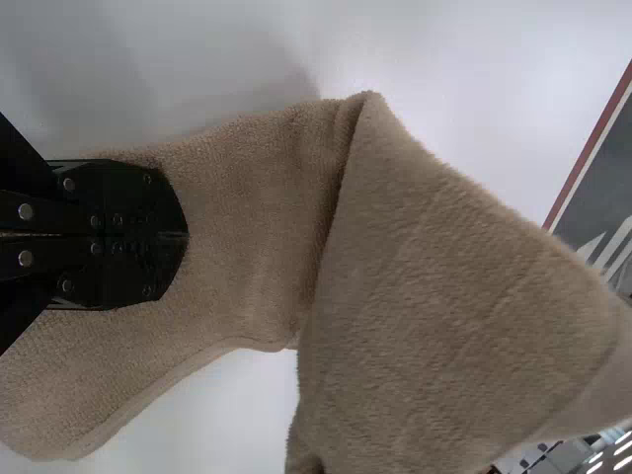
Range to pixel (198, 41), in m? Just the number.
0.164

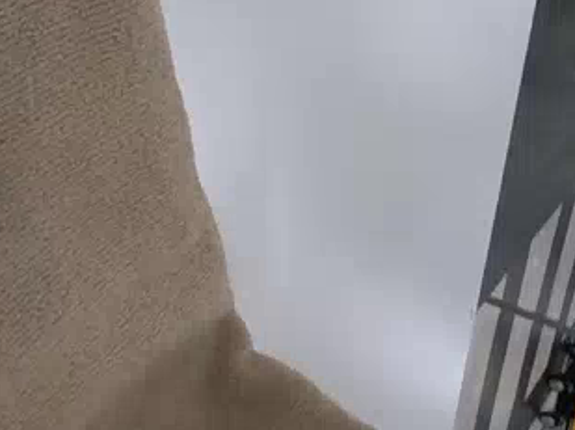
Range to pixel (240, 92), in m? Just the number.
0.312

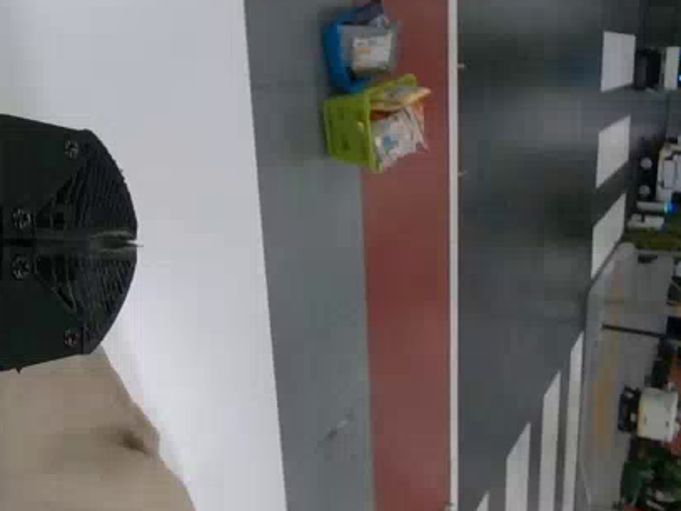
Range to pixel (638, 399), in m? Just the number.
8.730

